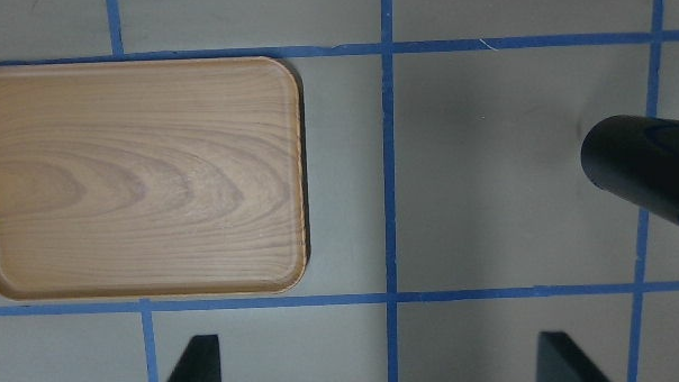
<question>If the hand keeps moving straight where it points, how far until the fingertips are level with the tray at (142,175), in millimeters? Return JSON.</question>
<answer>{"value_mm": 331}</answer>
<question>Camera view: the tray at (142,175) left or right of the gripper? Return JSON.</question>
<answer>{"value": "left"}</answer>
